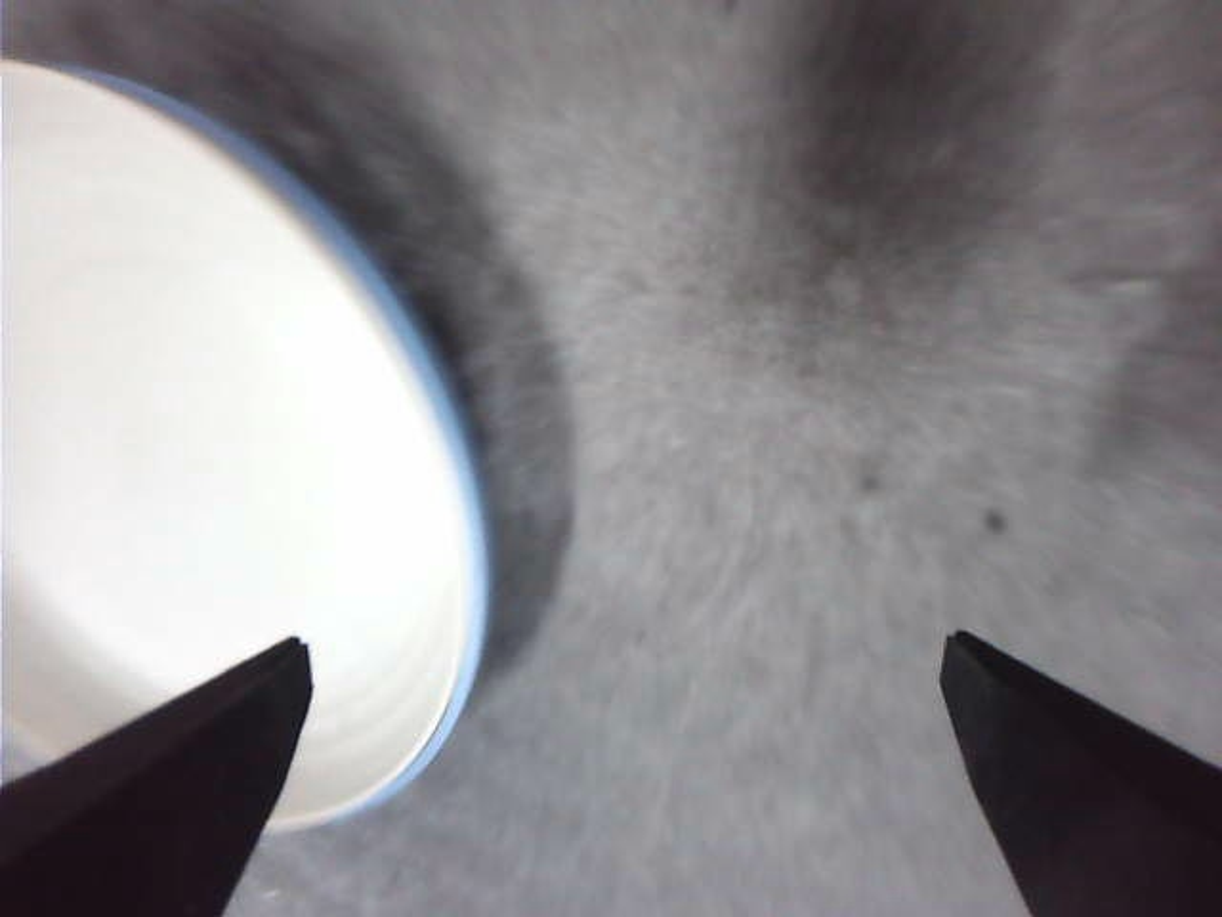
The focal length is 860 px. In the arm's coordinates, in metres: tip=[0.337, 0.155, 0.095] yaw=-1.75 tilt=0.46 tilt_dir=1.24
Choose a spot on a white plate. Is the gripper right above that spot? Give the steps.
White plate: at (193, 461)
Spot straight below the gripper: (775, 508)
Error right in the picture ~ -0.158 m
Error up in the picture ~ -0.008 m, ignoring height (the point only appears above the landing spot because of the viewpoint)
Picture right, in the arm's axes = (cos(yaw), sin(yaw)) = (cos(-1.75), sin(-1.75)) = (-0.178, -0.984)
Picture up, in the arm's axes = (-sin(yaw), cos(yaw)) = (0.984, -0.178)
Move = error right * picture right + error up * picture up = -0.158 * (-0.178, -0.984) + (-0.008) * (0.984, -0.178) = (0.020, 0.157) m
New position = tip + move = (0.337, 0.155) + (0.020, 0.157) = (0.357, 0.312) m
Distance to move = sqrt(0.020**2 + 0.157**2) = 0.158 m
Lined up (within 0.02 m)? 0.158 >= 0.02, so no
